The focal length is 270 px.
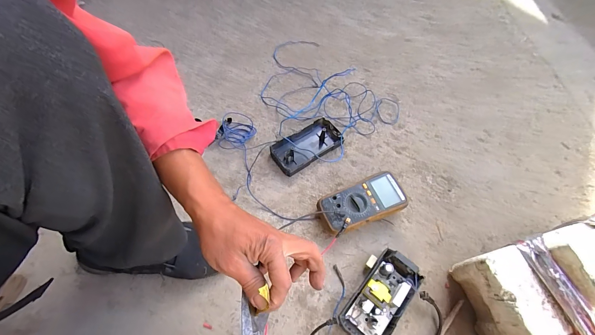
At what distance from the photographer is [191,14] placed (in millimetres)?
947

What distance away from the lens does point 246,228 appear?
0.946 ft

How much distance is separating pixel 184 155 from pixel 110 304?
1.327 feet

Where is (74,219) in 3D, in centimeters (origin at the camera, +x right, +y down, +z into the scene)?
(-21.5, 5.0, 26.5)

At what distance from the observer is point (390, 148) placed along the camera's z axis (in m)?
0.688

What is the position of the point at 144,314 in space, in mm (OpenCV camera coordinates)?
(-282, 270, 506)

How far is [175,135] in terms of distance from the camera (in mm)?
302

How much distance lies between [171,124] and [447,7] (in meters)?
1.085

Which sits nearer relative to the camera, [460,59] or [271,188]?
[271,188]

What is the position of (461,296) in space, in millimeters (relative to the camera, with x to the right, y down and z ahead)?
(316, 249, 530)

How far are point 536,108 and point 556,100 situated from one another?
0.232 feet

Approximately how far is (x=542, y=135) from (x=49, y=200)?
97.0 centimetres

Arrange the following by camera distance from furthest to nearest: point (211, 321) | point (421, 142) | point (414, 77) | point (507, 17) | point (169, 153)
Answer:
point (507, 17) > point (414, 77) > point (421, 142) > point (211, 321) > point (169, 153)

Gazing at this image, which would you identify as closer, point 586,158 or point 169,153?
point 169,153

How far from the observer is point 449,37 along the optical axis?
0.907m

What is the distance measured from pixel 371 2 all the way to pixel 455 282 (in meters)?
0.990

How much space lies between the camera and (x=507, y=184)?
25.52 inches

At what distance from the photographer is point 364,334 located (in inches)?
19.36

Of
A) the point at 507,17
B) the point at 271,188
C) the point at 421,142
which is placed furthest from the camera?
the point at 507,17

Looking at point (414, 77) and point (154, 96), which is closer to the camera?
point (154, 96)

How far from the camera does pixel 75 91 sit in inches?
7.97

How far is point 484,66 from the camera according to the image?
0.827 m

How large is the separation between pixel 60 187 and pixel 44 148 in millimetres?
35
